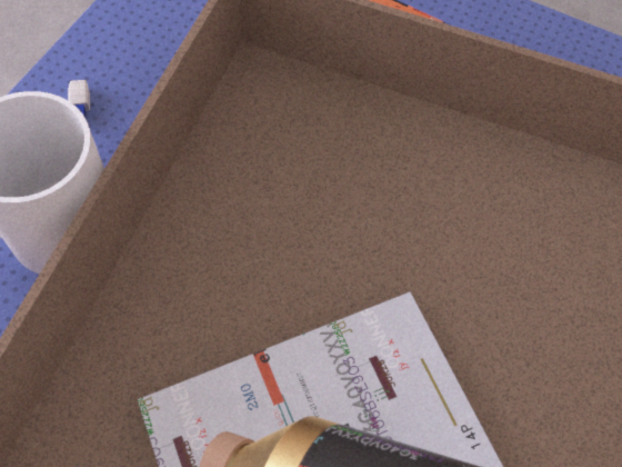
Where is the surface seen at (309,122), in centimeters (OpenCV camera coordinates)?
(-0.1, -7.8, 51.2)

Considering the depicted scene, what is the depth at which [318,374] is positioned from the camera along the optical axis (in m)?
0.418

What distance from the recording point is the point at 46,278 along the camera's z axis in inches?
14.58

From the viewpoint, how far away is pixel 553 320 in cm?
45.1

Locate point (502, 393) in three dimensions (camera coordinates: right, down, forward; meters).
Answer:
(0.113, 0.094, 0.428)

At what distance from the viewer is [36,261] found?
43.4 cm

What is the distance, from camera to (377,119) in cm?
51.6

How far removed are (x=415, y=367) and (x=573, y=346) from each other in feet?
0.333

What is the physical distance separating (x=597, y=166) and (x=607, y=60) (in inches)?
4.03

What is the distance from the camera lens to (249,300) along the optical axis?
17.60 inches

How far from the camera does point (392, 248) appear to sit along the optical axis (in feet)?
1.537

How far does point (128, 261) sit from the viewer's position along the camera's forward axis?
45.5 centimetres

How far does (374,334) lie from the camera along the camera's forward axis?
16.95 inches

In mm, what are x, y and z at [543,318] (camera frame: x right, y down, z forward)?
(144, 53, 451)
